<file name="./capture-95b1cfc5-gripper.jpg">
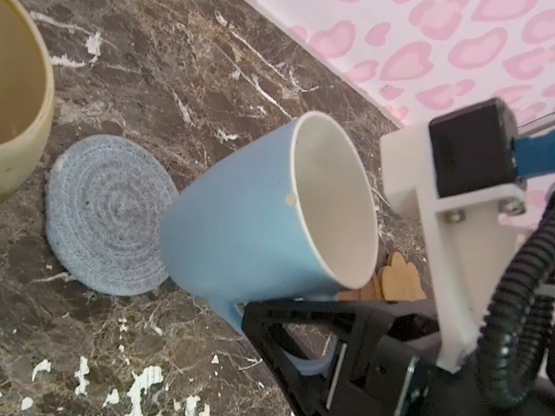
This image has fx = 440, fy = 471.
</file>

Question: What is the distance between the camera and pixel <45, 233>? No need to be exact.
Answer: The depth of pixel <45, 233> is 0.26 meters.

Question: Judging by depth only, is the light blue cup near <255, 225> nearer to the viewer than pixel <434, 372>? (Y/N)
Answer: N

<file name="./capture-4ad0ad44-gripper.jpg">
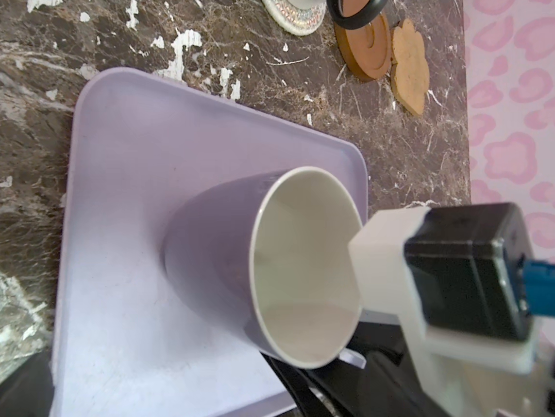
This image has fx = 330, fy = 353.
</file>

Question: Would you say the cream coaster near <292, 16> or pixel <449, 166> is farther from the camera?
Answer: Between the cream coaster near <292, 16> and pixel <449, 166>, the object deeper in the scene is pixel <449, 166>.

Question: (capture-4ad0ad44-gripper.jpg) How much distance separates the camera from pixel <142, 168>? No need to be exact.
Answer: The z-distance from the camera to pixel <142, 168> is 0.20 meters.

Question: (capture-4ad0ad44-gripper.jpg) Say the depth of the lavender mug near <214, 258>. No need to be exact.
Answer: The lavender mug near <214, 258> appears at a camera distance of 0.16 meters.

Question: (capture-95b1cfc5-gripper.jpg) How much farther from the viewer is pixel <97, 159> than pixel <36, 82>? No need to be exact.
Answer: The depth of pixel <97, 159> exceeds that of pixel <36, 82> by 0.11 meters.

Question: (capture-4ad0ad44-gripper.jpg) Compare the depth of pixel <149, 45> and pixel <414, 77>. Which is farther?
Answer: Checking pixel <149, 45> against pixel <414, 77>, the farther from the camera turns out to be pixel <414, 77>.

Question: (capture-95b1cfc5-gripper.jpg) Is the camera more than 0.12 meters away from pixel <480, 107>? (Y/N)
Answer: Y

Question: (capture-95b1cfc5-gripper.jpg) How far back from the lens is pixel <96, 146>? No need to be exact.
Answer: Seen from the camera, pixel <96, 146> lies at a depth of 0.30 meters.

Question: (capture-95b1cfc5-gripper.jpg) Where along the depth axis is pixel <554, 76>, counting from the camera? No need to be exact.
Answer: Pixel <554, 76> has a depth from the camera of 0.73 meters.

